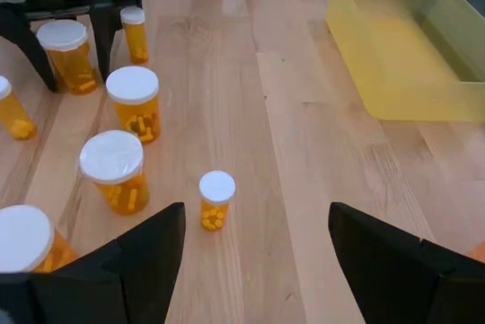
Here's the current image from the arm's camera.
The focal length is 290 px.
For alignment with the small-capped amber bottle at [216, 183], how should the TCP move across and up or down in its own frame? left: 20 mm, down: 33 mm
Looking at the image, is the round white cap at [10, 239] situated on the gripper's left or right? left
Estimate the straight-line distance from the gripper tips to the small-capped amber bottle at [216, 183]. 105 mm
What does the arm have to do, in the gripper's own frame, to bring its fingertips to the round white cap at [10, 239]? left: 140 mm, down: 47 mm, forward: 48 mm
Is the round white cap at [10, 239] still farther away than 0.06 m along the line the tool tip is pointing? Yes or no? no
